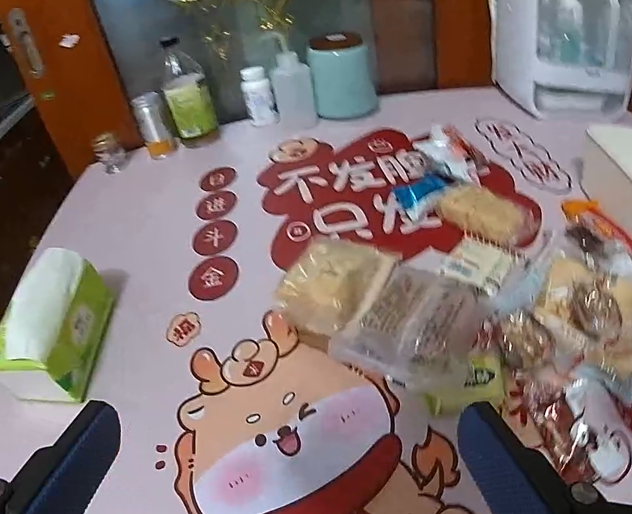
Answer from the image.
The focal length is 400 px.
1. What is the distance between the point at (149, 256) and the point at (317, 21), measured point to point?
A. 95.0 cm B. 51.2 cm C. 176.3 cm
B
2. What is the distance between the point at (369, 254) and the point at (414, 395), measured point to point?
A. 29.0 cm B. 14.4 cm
B
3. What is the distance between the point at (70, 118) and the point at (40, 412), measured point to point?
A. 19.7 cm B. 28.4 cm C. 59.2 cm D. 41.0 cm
C
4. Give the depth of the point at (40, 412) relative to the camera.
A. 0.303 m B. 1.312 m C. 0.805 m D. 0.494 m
A
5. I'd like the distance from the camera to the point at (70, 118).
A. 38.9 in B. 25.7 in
B
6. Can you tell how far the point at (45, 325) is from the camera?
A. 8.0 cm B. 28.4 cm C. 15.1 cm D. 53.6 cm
B
